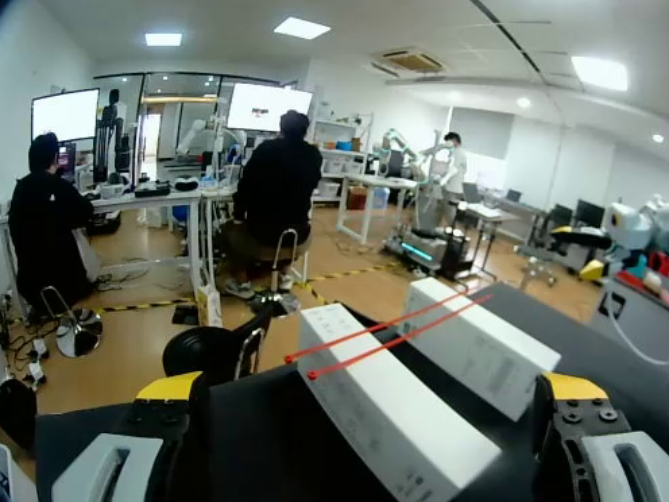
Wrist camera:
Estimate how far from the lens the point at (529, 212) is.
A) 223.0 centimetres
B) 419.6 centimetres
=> B)
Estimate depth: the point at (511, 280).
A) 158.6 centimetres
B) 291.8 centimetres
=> B)
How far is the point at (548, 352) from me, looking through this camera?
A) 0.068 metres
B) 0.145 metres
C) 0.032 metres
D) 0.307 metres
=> D)
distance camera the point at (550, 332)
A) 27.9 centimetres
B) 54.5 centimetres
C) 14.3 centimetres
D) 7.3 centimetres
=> B)
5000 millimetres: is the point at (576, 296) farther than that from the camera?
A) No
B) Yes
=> A)
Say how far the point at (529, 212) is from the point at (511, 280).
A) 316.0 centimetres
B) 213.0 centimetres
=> B)
